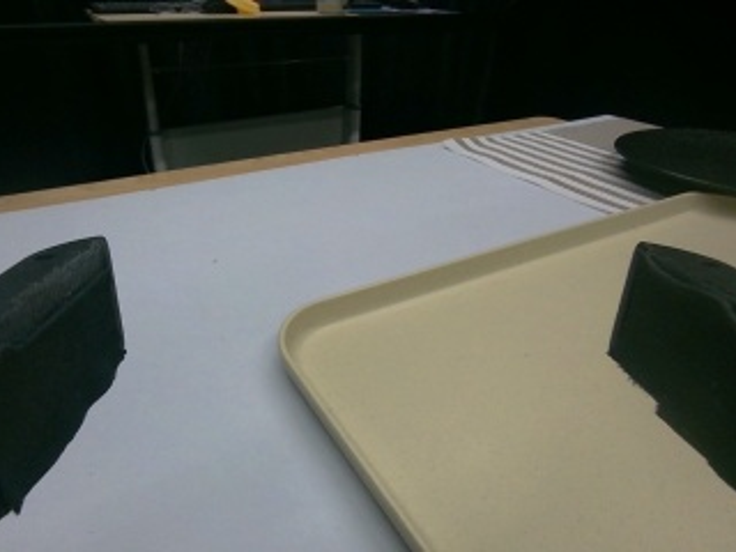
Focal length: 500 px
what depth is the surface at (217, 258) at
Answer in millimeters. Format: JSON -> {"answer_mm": 320}
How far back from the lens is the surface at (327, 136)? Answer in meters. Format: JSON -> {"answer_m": 1.787}
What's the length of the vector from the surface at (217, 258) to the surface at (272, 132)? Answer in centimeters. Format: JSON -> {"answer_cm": 148.3}
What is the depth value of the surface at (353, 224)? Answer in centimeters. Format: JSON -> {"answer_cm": 37.0}
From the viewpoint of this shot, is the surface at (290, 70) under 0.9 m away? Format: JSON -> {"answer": false}
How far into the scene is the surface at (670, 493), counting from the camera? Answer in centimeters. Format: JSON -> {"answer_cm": 18.1}
